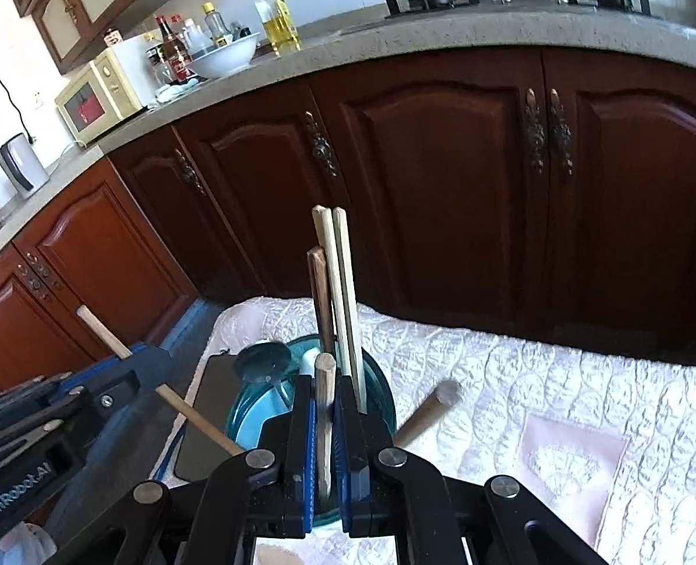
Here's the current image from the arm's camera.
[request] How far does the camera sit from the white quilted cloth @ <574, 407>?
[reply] 24.9 cm
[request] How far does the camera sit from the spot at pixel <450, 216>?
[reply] 70.8 cm
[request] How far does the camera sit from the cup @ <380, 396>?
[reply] 22.8 cm
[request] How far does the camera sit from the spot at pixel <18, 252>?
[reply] 71.6 cm
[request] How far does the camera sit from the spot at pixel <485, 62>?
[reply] 45.8 cm
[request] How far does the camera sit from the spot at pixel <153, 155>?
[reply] 87.8 cm
